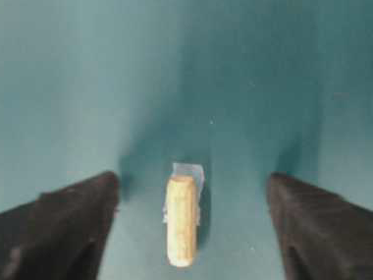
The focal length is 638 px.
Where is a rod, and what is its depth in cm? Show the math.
Pixel: (180, 219)
Edge pixels: (182, 176), (182, 266)
Size in pixels = 266 - 176 = 90 px
Physical size: about 2.6 cm
Distance = focal length * physical size / size in pixels = 638 * 2.6 / 90 = 18.4 cm
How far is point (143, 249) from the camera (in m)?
0.184
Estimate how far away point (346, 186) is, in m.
0.174
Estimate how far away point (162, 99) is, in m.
0.170
